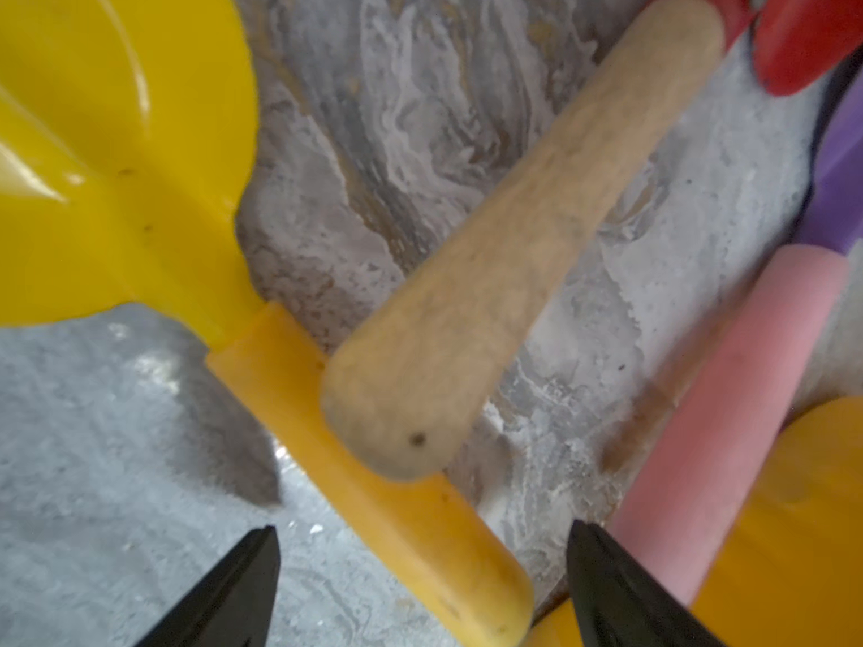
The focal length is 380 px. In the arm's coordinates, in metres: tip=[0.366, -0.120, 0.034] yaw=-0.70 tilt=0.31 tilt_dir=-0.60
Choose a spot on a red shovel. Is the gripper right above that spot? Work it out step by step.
Red shovel: at (807, 30)
Spot straight below the gripper: (423, 539)
Error right in the picture ~ 0.092 m
Error up in the picture ~ 0.105 m
Picture right, in the arm's axes = (cos(yaw), sin(yaw)) = (cos(-0.70), sin(-0.70)) = (0.765, -0.644)
Picture up, in the arm's axes = (-sin(yaw), cos(yaw)) = (0.644, 0.765)
Move = error right * picture right + error up * picture up = 0.092 * (0.765, -0.644) + 0.105 * (0.644, 0.765) = (0.138, 0.021) m
New position = tip + move = (0.366, -0.120) + (0.138, 0.021) = (0.504, -0.099) m
Distance to move = sqrt(0.138**2 + 0.021**2) = 0.140 m
Lined up (within 0.02 m)? 0.140 >= 0.02, so no
